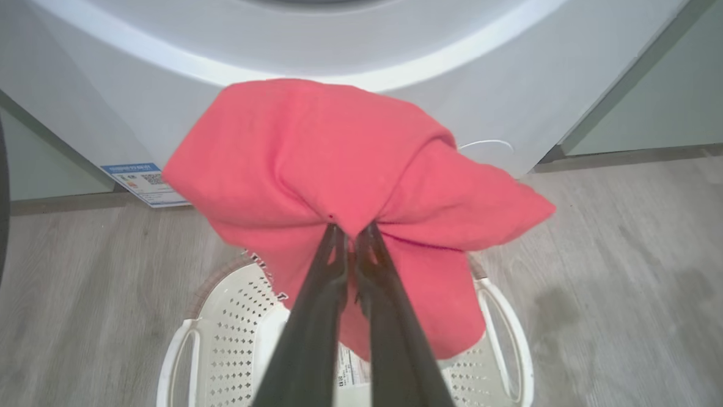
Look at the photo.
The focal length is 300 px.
Input: What's the distance to the spot at pixel (453, 257) from the camera position? (Unit: m) Use a full sentence.
Output: The z-distance from the camera to the spot at pixel (453, 257) is 0.109 m.
Input: Where along the depth axis is the bright red fabric garment at (315, 156), counting from the camera? (Unit: m) Use a full sentence.
Output: In camera coordinates, the bright red fabric garment at (315, 156) has a depth of 0.093 m.
Input: Estimate the real-world distance between the spot at pixel (502, 228) and the spot at pixel (453, 257). (Unit: m) Use a full sentence.
Output: From the spot at pixel (502, 228) to the spot at pixel (453, 257) it is 0.020 m.
Input: Along the viewing direction, how far away is the spot at pixel (563, 43)? (Unit: m) Use a full sentence.
Output: Looking through the camera, the spot at pixel (563, 43) is about 0.257 m away.
Input: Give me the depth of the spot at pixel (157, 85). (Unit: m) Use a full sentence.
Output: The picture puts the spot at pixel (157, 85) at a depth of 0.263 m.
